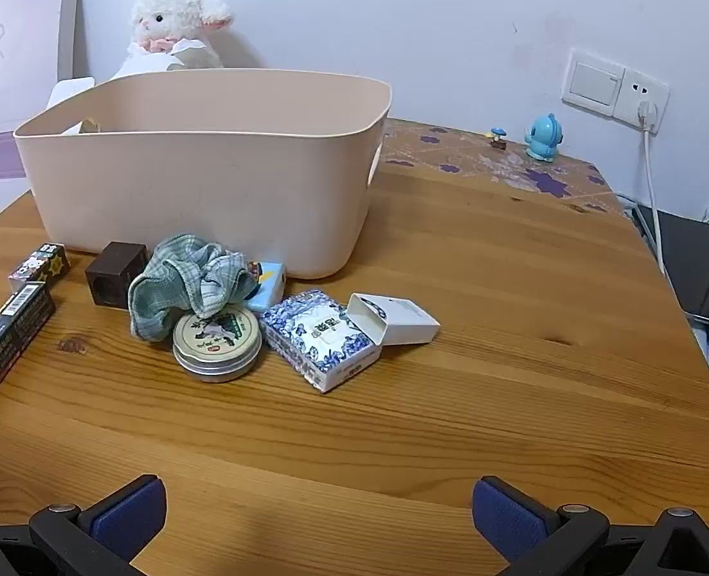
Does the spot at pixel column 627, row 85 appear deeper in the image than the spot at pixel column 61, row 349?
Yes
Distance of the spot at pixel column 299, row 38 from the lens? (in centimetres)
67.6 centimetres
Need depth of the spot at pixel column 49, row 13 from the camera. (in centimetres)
59.9 centimetres
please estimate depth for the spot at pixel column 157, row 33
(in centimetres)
57.7 centimetres
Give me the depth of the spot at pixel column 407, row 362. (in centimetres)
30.4 centimetres
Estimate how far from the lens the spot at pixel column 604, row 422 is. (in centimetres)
27.7 centimetres
